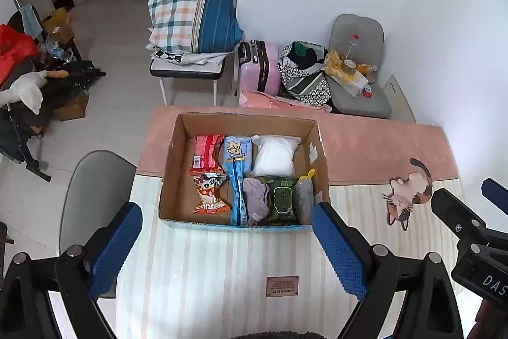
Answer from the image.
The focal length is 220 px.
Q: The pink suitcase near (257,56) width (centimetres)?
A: 20.5 centimetres.
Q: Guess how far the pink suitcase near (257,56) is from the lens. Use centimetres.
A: 114.2 centimetres.
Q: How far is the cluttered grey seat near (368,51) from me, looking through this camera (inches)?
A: 42.9 inches.
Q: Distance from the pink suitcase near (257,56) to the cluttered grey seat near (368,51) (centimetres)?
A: 71.8 centimetres.
